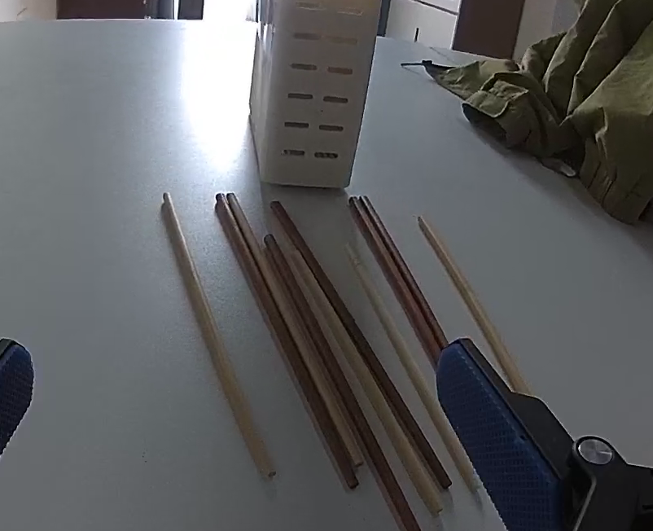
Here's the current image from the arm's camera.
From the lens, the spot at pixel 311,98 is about 0.350 m away.
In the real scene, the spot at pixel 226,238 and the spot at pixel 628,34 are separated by 0.637 m, point to point.
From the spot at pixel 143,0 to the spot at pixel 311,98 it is 2.176 m.
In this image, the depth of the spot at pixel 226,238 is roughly 0.330 m.
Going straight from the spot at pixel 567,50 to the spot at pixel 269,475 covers 0.703 m.
